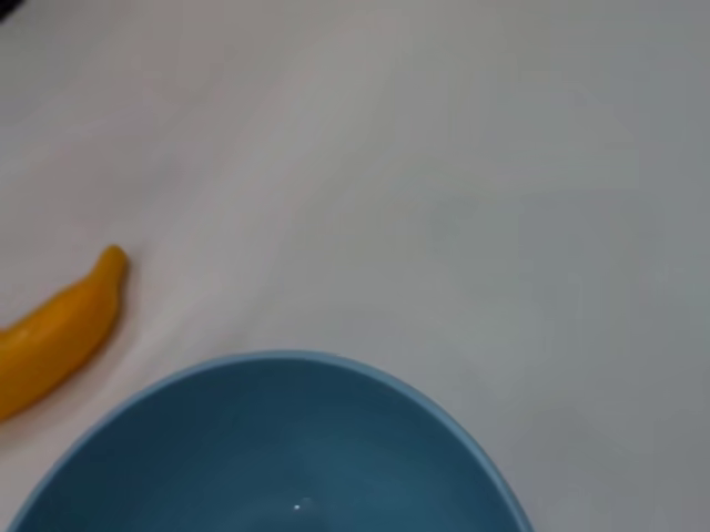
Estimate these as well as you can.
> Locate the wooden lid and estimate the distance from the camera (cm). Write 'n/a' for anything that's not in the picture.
n/a
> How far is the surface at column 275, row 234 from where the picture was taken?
Around 33.8 cm.
